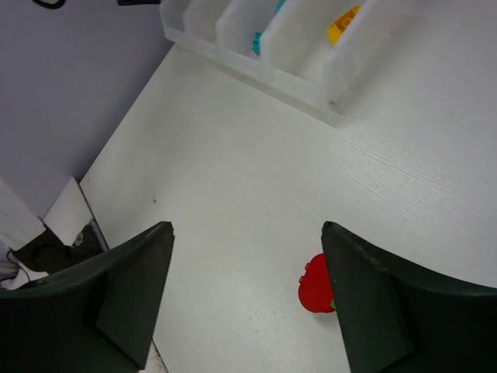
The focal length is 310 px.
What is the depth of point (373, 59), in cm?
40.4
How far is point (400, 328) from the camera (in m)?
0.072
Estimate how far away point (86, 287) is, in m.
0.073
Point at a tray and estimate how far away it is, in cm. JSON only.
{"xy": [311, 85], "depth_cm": 39.2}
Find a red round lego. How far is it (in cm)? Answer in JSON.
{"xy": [316, 284], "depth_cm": 31.7}
